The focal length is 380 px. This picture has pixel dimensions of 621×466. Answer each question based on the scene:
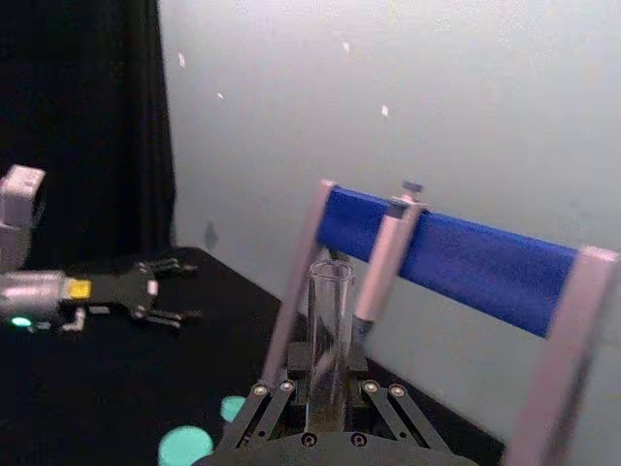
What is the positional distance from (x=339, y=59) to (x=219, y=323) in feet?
1.48

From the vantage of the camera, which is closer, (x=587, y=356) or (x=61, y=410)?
(x=587, y=356)

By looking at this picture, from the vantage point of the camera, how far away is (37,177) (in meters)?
0.33

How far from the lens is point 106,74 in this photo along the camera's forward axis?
880 millimetres

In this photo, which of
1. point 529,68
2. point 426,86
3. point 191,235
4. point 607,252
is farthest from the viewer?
point 191,235

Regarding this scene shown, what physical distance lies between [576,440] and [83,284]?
21.59 inches

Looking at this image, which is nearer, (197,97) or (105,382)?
(105,382)

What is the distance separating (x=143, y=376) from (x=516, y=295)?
44.9 cm

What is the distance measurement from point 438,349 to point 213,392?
292 millimetres

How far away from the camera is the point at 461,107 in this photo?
0.42 meters

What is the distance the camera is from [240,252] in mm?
833

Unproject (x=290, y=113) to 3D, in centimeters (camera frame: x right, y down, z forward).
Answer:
(-2.9, -20.1, 64.1)

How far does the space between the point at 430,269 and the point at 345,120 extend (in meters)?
0.29

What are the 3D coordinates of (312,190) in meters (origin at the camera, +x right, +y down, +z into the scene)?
(0.008, -0.070, 0.629)

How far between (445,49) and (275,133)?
1.094ft

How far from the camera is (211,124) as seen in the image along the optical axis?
0.84m

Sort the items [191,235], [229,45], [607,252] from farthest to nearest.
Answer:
[191,235]
[229,45]
[607,252]

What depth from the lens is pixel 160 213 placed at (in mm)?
1028

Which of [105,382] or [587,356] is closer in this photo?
[587,356]

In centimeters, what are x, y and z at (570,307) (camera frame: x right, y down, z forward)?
(18.2, 5.1, 26.3)

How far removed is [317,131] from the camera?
0.60m

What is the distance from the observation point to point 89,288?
426 millimetres

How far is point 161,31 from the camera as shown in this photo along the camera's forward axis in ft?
3.11
